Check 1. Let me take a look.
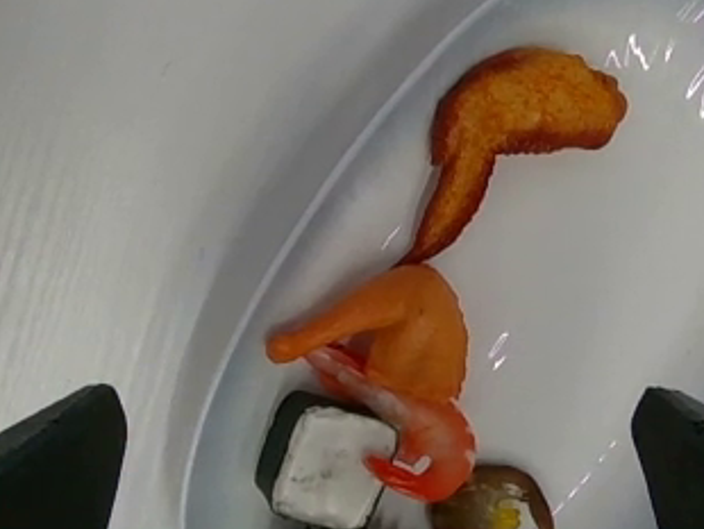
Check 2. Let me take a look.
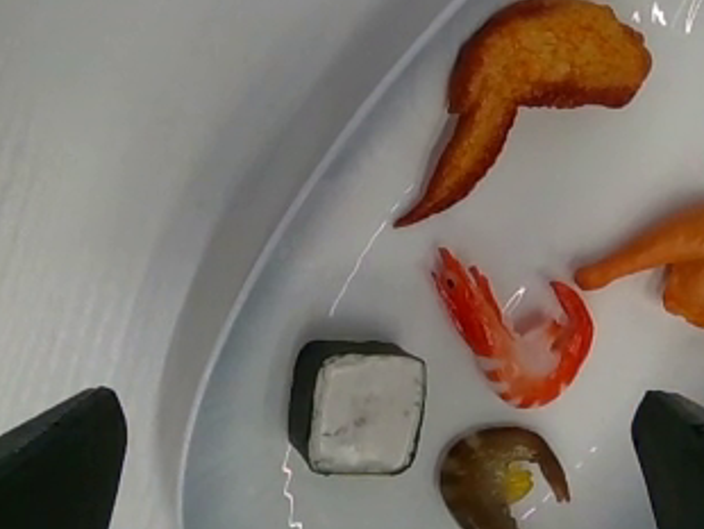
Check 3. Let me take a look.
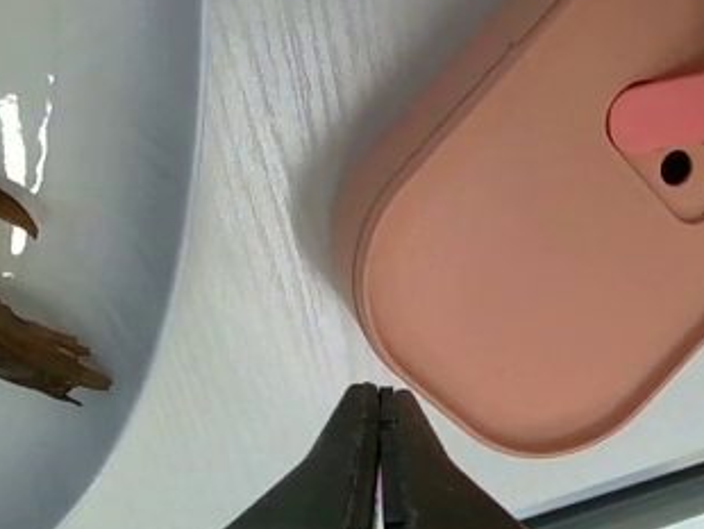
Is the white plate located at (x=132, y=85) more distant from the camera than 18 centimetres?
yes
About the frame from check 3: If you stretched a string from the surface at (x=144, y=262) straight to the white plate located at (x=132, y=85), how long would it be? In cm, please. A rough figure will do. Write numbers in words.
five centimetres
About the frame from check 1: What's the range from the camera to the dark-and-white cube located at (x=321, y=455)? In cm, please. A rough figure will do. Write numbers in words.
thirty centimetres
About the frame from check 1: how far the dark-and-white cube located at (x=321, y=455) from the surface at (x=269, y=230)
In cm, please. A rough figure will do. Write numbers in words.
eight centimetres
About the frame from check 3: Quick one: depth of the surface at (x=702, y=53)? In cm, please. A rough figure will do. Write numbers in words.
twenty-three centimetres
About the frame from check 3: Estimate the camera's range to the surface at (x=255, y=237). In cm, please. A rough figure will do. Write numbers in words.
twenty-seven centimetres
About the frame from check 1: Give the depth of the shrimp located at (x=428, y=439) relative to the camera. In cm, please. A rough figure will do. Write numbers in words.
thirty-two centimetres
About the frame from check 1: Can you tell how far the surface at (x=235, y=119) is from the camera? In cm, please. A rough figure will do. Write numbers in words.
thirty-two centimetres
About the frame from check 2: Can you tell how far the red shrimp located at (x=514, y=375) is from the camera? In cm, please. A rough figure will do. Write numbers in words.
thirty-two centimetres
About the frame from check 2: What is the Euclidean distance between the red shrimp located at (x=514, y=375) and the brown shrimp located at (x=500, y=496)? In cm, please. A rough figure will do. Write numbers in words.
five centimetres
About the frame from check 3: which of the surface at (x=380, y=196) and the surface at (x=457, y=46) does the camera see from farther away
the surface at (x=457, y=46)
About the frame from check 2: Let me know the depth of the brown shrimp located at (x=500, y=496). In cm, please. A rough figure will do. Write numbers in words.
thirty-two centimetres
